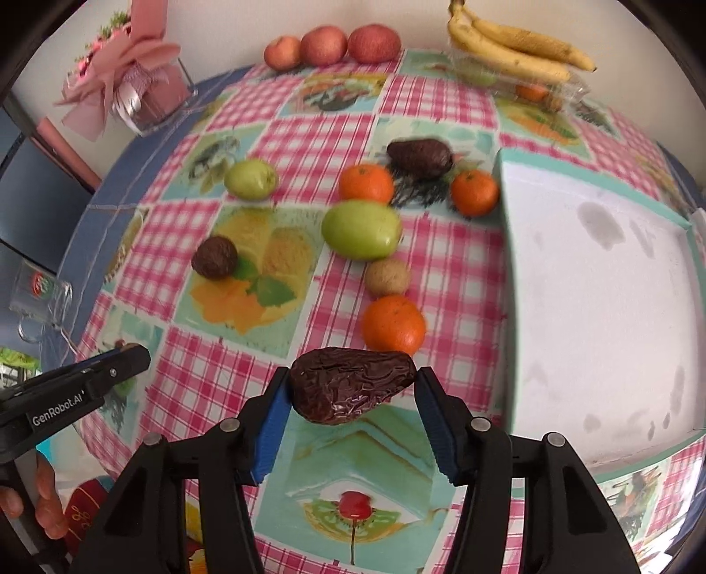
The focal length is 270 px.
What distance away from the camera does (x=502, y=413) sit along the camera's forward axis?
0.442 feet

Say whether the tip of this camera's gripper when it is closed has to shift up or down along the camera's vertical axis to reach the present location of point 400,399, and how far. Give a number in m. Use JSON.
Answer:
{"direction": "down", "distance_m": 0.019}

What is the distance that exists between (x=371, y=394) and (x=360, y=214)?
0.327 feet

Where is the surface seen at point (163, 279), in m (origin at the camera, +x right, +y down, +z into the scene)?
(-0.176, -0.022, 0.208)

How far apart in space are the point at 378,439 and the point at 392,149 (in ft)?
0.68

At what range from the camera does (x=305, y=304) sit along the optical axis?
0.18 m

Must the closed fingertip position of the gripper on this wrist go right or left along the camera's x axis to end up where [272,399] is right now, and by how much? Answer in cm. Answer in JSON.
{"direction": "left", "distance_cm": 2.9}

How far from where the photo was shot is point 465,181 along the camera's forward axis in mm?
156

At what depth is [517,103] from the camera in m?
0.21

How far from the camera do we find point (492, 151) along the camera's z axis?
19.1 cm

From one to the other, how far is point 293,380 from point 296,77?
411mm

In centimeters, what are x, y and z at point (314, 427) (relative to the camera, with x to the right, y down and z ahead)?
(-2.2, 7.4, 14.9)

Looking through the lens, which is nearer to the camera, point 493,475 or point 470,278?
point 493,475

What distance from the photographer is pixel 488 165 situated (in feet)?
0.62

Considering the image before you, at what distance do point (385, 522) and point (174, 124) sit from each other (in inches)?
23.69

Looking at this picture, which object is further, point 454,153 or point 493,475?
point 454,153

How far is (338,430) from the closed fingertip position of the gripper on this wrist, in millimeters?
43

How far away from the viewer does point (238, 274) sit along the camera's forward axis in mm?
193

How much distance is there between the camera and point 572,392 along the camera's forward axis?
12.5 cm

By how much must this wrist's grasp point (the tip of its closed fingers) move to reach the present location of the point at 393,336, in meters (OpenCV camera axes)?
(0.020, -0.020, 0.004)

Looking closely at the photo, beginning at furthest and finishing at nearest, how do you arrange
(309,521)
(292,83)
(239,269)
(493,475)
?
1. (292,83)
2. (239,269)
3. (309,521)
4. (493,475)

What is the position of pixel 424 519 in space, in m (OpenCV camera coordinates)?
(0.043, 0.128, 0.119)

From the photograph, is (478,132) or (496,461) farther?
(478,132)

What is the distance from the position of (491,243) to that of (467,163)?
8.1cm

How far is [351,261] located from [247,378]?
105mm

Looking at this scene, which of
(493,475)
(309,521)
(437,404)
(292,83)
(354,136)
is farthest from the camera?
(292,83)

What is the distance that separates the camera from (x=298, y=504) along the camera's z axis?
0.430 feet
